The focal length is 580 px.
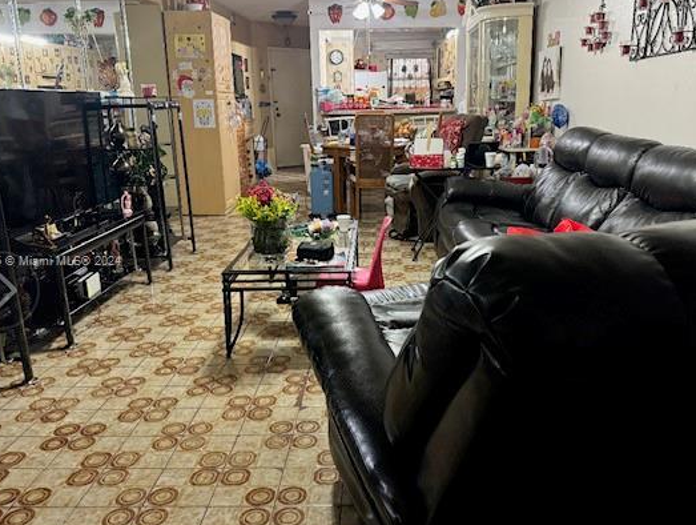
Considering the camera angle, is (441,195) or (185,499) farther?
(441,195)

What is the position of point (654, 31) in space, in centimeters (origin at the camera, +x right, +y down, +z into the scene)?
(169, -128, 314)

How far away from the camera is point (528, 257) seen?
2.62 ft

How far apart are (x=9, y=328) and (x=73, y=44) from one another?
2.43 m

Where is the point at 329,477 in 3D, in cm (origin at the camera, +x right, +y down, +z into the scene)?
(-6, 74, 198)

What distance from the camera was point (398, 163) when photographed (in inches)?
243

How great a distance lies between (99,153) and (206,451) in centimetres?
266

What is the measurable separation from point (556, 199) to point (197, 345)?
2.37 m

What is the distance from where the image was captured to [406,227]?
203 inches

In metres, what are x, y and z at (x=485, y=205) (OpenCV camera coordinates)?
(0.99, -0.41, 4.11)

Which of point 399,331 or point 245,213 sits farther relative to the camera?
point 245,213

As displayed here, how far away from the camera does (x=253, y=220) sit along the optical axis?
2.95 meters

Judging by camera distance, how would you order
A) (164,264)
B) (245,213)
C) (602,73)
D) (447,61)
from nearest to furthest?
(245,213) → (602,73) → (164,264) → (447,61)

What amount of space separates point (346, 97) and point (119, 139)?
483 centimetres

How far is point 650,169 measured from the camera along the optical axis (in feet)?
8.77

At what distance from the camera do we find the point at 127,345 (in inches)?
123

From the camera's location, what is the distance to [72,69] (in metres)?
4.34

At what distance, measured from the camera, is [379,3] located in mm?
7562

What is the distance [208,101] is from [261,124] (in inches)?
155

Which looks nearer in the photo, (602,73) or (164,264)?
(602,73)

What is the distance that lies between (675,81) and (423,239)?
2.17 m

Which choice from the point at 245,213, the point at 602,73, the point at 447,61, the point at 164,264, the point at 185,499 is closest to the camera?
the point at 185,499

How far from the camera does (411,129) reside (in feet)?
23.3
